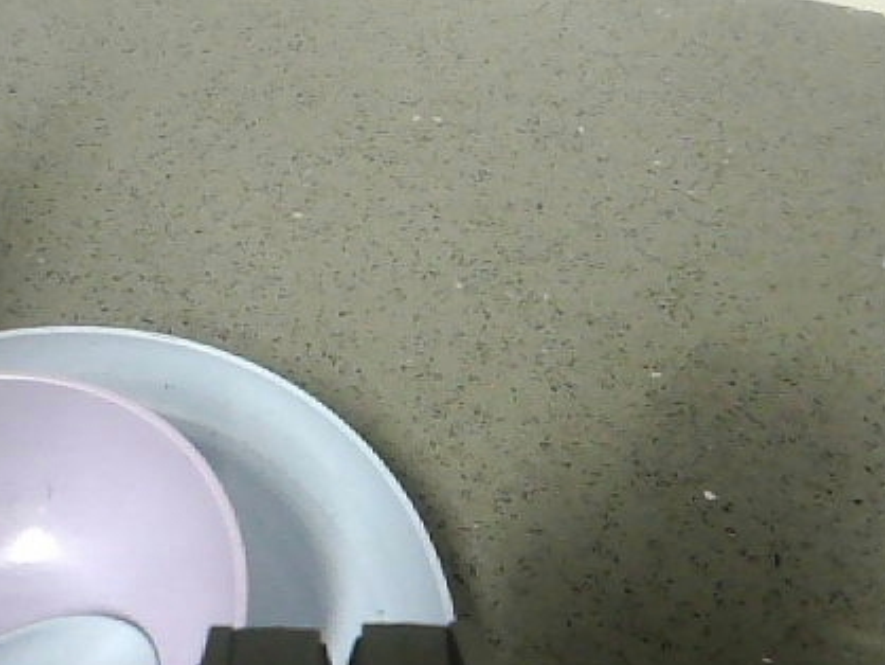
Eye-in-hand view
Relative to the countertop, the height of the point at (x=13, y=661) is two centimetres.
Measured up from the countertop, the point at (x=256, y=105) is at zero centimetres.
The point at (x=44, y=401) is six centimetres above the countertop.
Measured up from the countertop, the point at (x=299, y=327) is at zero centimetres.
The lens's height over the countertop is twenty-eight centimetres.
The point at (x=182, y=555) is four centimetres above the countertop.
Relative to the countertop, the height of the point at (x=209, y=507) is six centimetres.
